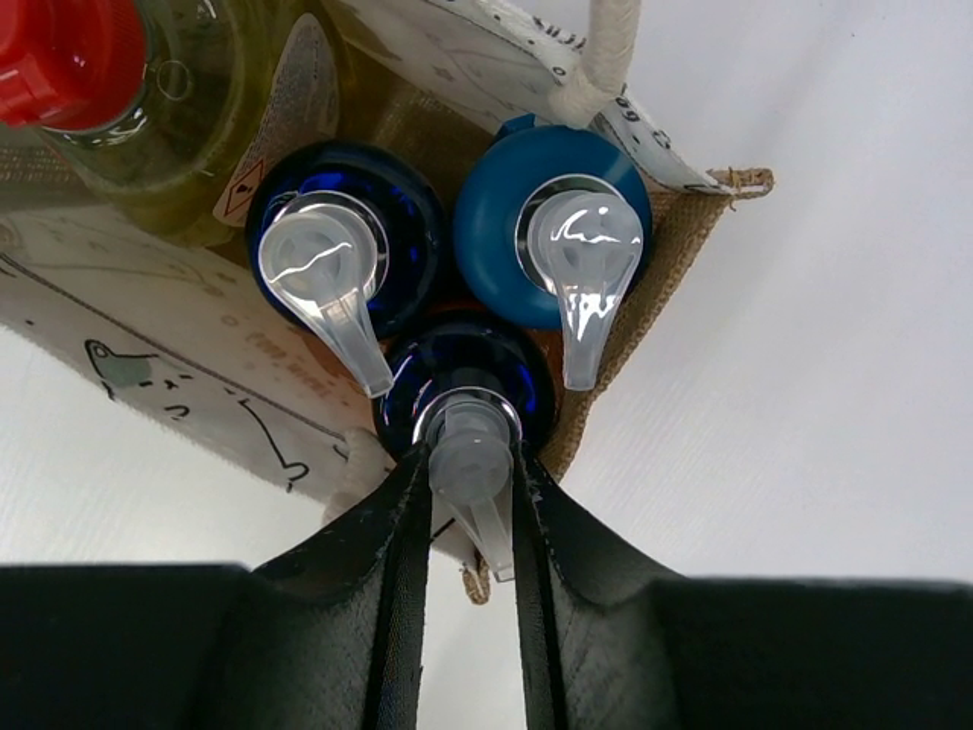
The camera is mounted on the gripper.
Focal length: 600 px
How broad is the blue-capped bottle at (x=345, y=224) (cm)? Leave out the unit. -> 5.2
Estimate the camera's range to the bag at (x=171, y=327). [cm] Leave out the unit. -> 17.4
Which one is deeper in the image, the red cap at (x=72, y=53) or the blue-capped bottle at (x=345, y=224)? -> blue-capped bottle
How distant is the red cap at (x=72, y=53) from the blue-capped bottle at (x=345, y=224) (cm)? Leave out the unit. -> 4.9
